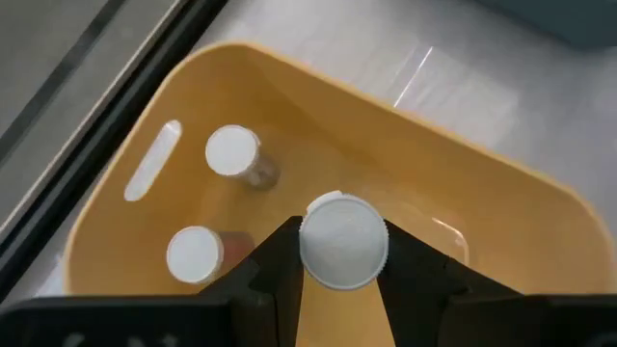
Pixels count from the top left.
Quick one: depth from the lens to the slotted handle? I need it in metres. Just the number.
0.162
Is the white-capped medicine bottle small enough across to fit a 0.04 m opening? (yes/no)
Yes.
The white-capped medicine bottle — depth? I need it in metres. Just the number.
0.089
